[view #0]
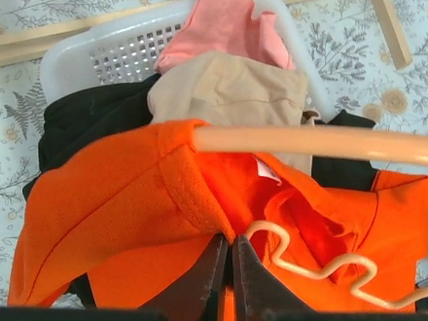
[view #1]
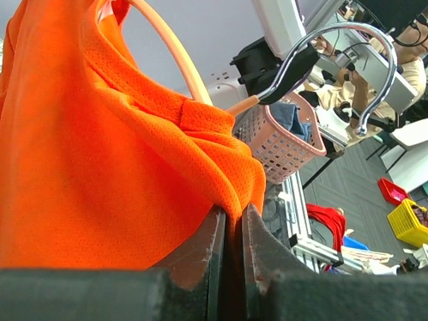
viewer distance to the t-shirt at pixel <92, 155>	17 centimetres
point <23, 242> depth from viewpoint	16 centimetres
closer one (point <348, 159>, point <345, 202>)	point <345, 202>
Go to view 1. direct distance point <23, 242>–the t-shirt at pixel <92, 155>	5 centimetres
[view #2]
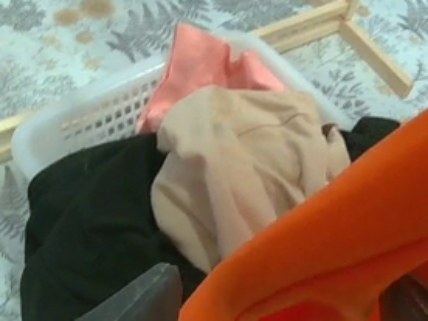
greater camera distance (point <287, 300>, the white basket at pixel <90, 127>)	the white basket at pixel <90, 127>
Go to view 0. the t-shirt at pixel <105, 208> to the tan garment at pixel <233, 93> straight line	26 centimetres
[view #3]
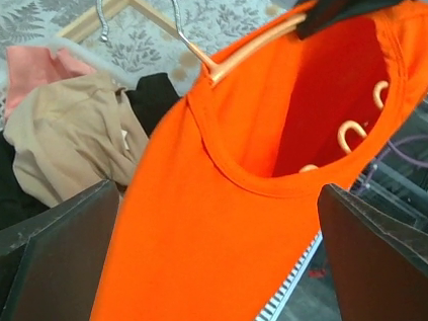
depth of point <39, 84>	60 centimetres
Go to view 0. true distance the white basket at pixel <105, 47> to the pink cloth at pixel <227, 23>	13 centimetres
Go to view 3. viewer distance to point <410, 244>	9 centimetres
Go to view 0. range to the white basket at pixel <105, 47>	40 centimetres
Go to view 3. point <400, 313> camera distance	8 centimetres
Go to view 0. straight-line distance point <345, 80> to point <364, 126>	17 centimetres
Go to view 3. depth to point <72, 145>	51 centimetres
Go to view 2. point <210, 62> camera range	60 centimetres
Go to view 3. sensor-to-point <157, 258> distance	22 centimetres
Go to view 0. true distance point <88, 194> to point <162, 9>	31 centimetres
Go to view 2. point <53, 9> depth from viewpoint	76 centimetres
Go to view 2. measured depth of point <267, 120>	53 centimetres
